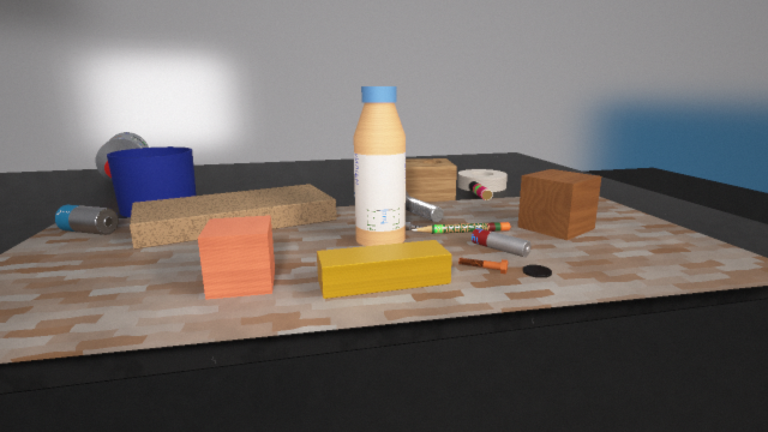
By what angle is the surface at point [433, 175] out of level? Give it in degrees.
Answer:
90
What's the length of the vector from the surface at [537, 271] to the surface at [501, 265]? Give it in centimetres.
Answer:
2.8
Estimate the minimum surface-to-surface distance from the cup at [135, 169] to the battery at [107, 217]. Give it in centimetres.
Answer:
4.4
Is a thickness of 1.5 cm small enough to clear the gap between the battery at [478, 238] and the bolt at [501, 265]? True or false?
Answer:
True.
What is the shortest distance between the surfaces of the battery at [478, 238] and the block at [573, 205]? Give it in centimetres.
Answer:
5.7
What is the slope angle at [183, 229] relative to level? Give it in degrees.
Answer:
90
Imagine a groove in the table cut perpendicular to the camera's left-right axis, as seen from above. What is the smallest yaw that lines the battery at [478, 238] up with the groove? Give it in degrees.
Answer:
45
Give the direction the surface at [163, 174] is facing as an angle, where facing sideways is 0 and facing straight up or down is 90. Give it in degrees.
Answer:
2
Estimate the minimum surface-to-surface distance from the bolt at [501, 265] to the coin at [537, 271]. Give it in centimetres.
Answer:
1.1
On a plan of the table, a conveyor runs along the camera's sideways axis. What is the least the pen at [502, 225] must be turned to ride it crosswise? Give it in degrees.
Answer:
84
